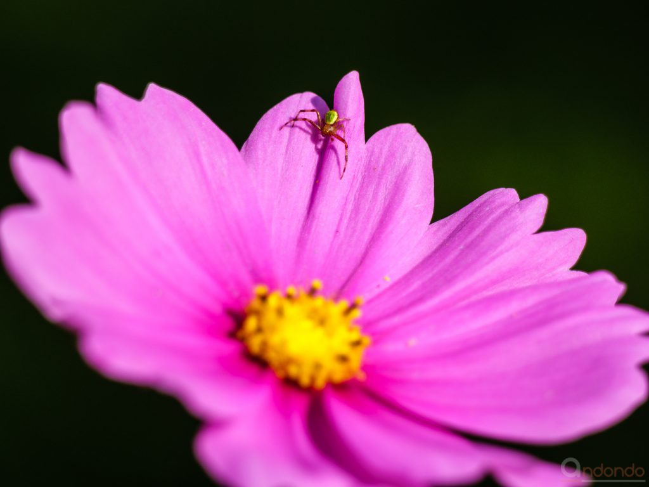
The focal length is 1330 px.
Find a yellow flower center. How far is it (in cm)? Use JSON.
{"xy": [305, 335], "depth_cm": 15.5}
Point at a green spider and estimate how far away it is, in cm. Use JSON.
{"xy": [326, 128], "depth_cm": 17.0}
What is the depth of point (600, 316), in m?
0.153
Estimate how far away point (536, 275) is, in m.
0.165
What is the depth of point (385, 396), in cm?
15.6
